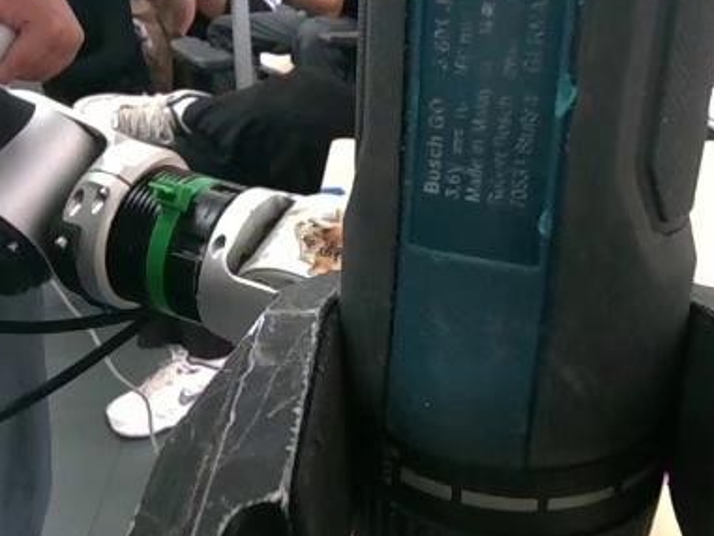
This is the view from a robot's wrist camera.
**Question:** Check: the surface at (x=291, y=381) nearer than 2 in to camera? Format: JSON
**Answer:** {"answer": false}

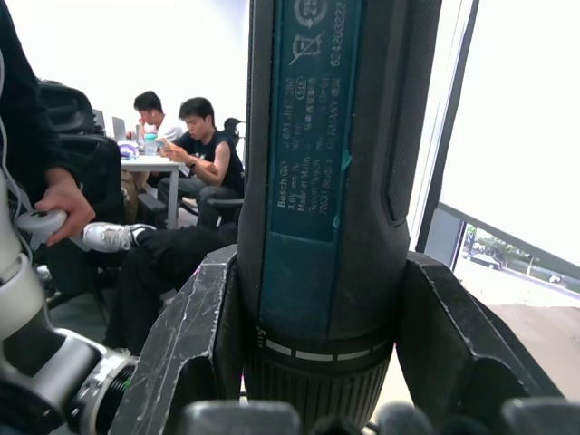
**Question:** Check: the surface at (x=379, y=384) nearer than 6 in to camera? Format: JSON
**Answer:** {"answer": true}

